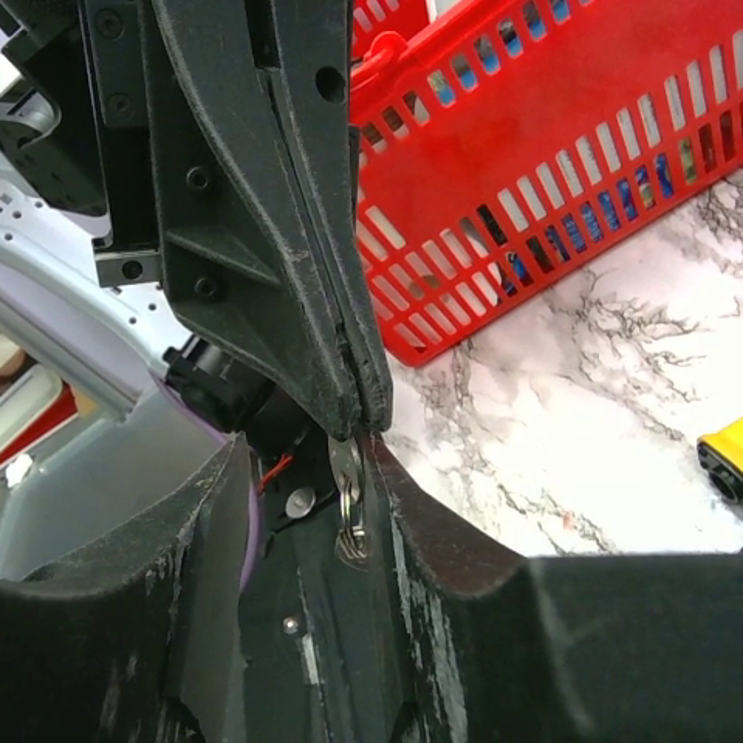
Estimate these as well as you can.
Operator: Does the red basket at pixel [536, 127] sit on the left-hand side of the gripper in this picture? Answer yes or no.
Robot: No
Operator: Can you tell how far the red basket at pixel [536, 127] is from the camera in centimeters?
Robot: 39.2 centimetres
